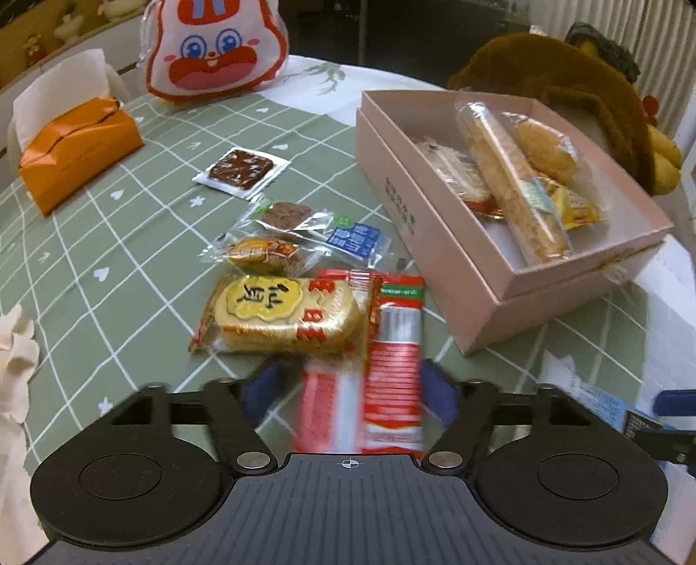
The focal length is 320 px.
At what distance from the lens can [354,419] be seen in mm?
134

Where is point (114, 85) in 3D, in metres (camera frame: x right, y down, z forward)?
(-0.588, -0.508, 0.538)

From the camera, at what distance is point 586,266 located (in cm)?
13.1

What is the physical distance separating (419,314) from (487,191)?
0.390 feet

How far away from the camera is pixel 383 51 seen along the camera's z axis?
5.803 ft

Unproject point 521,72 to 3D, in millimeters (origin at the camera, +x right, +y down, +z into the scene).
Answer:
(368, -457, 505)

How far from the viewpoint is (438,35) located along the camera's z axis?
4.765 feet

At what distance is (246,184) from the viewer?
25.3 centimetres

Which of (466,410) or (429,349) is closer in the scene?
(466,410)

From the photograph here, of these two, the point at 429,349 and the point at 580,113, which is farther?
the point at 580,113

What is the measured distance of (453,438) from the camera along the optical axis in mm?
69

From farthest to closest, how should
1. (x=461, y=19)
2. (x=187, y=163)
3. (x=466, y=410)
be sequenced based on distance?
1. (x=461, y=19)
2. (x=187, y=163)
3. (x=466, y=410)

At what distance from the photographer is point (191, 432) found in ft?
0.444

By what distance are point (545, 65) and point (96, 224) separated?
801 millimetres

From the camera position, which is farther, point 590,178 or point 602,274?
point 590,178

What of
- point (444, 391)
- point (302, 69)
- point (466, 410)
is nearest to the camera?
point (466, 410)

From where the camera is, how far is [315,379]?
0.147 m

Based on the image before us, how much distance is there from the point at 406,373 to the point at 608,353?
0.153 m

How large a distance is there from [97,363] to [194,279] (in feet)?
0.291

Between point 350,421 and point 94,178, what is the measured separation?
375 mm

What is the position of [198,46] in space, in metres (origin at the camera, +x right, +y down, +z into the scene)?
(-0.195, -0.312, 0.302)

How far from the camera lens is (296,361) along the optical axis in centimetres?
16.6

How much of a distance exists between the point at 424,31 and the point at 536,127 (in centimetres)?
193.5
